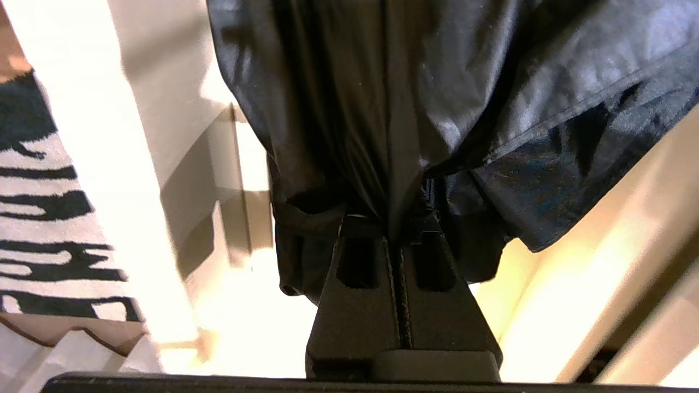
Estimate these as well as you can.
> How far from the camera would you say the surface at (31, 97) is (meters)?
0.521
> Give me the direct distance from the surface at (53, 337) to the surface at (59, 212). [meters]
0.434
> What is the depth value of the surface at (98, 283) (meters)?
0.736
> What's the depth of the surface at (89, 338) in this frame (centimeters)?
84.2
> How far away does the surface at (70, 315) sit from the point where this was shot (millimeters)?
800
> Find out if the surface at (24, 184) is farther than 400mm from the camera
yes
